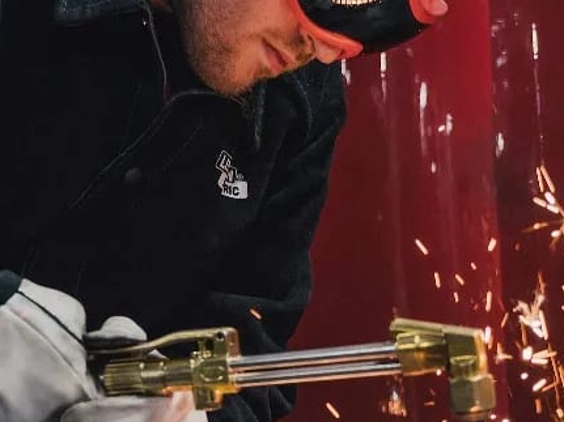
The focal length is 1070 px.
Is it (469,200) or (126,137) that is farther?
(469,200)

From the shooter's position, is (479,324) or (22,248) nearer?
(22,248)

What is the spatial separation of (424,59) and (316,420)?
2.49 feet

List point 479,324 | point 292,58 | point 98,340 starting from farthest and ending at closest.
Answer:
point 479,324 → point 292,58 → point 98,340

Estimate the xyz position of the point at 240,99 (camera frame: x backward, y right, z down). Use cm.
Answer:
(-163, -6, -17)

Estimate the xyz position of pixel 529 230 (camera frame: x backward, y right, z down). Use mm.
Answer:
(-2172, 499, 39)

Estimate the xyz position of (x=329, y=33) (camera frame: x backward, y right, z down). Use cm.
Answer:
(-138, 6, -23)

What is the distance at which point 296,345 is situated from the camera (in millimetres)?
2222

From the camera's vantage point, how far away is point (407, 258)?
212 cm

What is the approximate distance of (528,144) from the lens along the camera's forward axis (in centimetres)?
218

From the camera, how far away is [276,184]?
1821 millimetres

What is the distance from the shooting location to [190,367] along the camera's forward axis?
1154 millimetres

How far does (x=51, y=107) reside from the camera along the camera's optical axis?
1.48 m

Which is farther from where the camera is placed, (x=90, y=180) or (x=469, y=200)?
(x=469, y=200)

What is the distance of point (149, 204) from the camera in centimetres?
162

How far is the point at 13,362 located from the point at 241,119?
63 cm

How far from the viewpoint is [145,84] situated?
1.53 metres

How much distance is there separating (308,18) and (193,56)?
252 mm

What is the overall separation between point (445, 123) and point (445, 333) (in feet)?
3.76

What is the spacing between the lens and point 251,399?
5.68ft

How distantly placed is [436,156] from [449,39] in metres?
0.23

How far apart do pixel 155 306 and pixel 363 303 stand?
0.60m

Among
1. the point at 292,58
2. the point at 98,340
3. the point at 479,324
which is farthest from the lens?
the point at 479,324
